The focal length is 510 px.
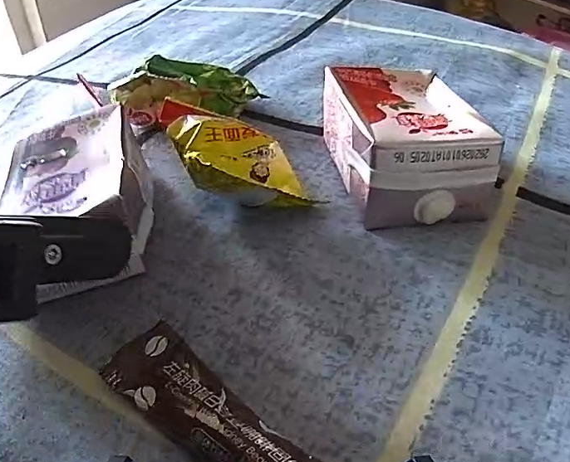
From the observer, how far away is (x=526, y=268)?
16.3cm

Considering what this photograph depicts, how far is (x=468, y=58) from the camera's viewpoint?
1.001 feet

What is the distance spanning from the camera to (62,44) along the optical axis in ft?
1.36

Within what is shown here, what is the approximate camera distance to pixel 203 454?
0.12 meters

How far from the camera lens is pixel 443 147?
16.5 centimetres

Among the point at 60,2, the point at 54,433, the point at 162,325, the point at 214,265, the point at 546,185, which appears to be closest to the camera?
the point at 54,433

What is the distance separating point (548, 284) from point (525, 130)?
0.11m

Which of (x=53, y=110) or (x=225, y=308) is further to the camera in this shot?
(x=53, y=110)

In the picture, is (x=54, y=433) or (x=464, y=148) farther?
(x=464, y=148)

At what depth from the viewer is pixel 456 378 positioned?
0.13 meters

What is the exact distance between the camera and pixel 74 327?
0.524 ft

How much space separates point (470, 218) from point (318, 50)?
18.7 cm

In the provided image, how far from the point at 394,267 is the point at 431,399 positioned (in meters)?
0.05

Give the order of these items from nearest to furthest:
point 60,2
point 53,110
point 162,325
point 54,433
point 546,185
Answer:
point 54,433, point 162,325, point 546,185, point 53,110, point 60,2

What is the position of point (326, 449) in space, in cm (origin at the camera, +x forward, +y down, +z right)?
(12.1, 5.5, 1.1)

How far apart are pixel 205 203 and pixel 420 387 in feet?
0.37

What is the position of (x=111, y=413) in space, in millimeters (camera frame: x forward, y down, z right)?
(133, 51, -50)

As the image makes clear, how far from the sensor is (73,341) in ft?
0.51

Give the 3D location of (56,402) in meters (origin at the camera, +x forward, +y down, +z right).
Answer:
(0.137, 0.050, -0.069)

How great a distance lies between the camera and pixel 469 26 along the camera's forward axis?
352mm

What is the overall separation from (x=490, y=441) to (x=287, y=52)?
0.28m

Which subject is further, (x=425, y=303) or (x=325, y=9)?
(x=325, y=9)

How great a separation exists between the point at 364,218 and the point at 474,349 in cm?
6.3
